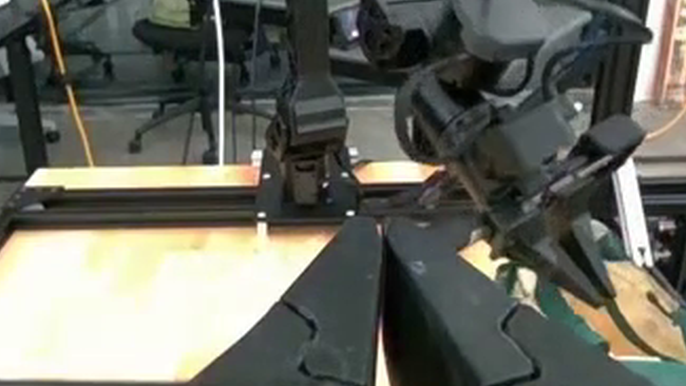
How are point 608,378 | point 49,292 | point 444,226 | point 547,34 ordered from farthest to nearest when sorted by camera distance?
point 444,226 → point 49,292 → point 547,34 → point 608,378

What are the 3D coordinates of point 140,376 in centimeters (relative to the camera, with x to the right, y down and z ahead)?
(-18.1, 16.2, 61.5)

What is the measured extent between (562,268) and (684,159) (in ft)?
9.04

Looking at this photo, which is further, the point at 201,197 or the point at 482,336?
the point at 201,197

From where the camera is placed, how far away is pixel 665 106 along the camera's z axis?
3.44 metres

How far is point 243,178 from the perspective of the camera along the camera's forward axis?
0.93 meters

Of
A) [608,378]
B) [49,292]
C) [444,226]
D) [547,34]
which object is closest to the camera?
[608,378]

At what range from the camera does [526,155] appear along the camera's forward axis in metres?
0.47

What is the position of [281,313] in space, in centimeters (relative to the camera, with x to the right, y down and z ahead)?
(-0.6, 1.2, 7.2)

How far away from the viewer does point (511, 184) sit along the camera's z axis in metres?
0.49

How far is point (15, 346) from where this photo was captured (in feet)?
2.11

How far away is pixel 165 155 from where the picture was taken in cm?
305.1

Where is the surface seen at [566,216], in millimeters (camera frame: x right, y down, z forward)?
(159, 15, 500)

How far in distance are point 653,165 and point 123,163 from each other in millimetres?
2241

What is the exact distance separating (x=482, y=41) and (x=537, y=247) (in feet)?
0.49

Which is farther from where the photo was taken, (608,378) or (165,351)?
(165,351)

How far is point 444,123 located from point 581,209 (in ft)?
0.38

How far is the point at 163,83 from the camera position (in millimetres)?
3565

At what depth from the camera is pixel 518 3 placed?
1.623 feet

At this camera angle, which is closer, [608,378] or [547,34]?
[608,378]

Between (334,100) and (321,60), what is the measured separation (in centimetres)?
5.3

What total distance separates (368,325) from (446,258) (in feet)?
0.07

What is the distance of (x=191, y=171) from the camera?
0.95 meters
